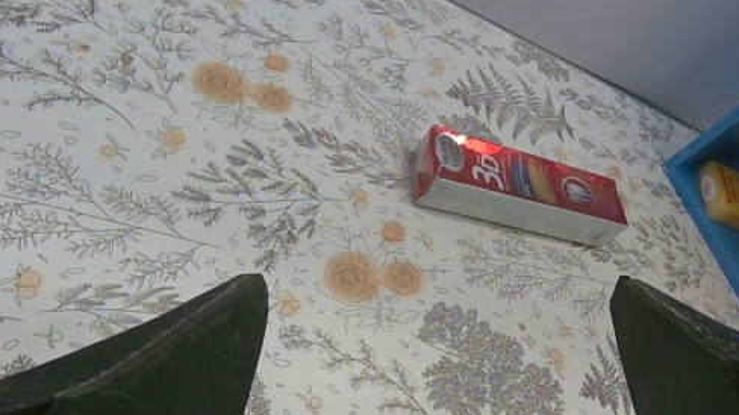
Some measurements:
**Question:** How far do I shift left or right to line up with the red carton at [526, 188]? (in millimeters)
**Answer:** Right: 68 mm.

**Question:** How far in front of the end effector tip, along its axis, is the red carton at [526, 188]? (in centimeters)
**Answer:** ~26.1 cm.

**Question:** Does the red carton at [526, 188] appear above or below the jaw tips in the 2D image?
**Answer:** Above.

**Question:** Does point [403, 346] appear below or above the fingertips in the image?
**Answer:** Below.

